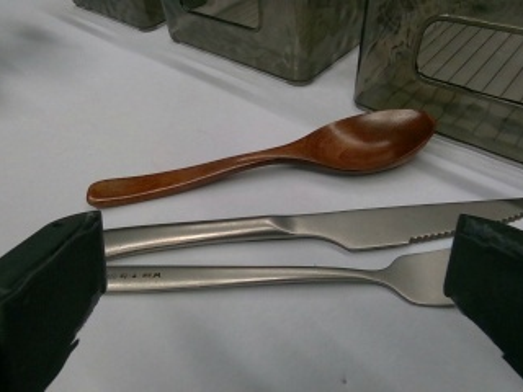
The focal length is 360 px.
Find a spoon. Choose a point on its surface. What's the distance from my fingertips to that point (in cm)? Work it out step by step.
Where the fingertips would meet: at (266, 216), depth ≈ 11.2 cm
Spoon: at (365, 142), depth ≈ 17.9 cm
Ahead = object depth − fingertip depth = 17.9 − 11.2 = 6.7 cm
Right of the fingertips ≈ 5.5 cm
Down from the fingertips ≈ -3.3 cm
Straight-line distance = √(ahead² + right² + down²) = √(6.7² + 5.5² + (-3.3)²) = 9.3 cm
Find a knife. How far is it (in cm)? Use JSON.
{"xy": [391, 226], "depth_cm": 15.6}
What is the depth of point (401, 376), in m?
0.118
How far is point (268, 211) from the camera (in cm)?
17.3
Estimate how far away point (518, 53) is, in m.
0.146
